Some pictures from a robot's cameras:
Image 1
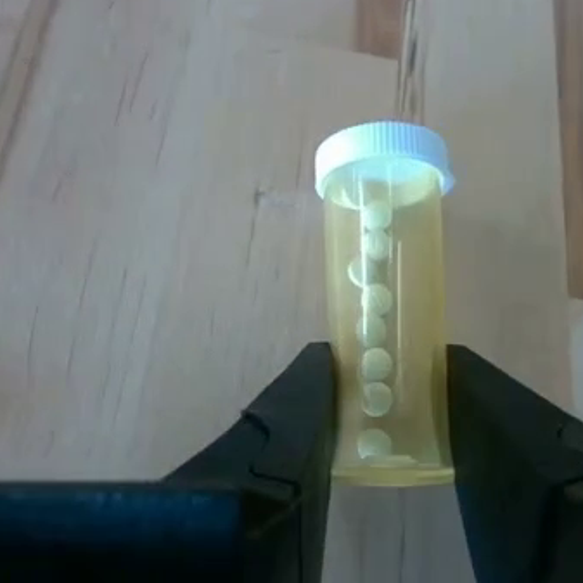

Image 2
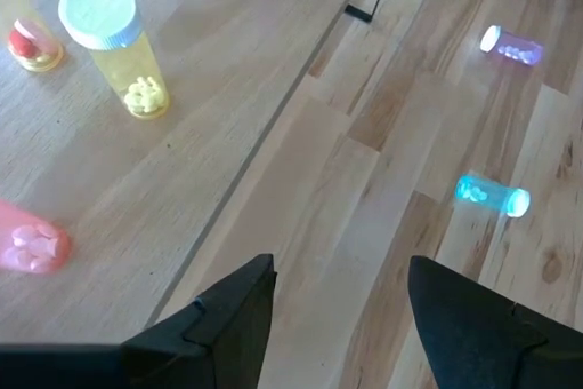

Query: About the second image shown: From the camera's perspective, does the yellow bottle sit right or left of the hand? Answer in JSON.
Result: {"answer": "left"}
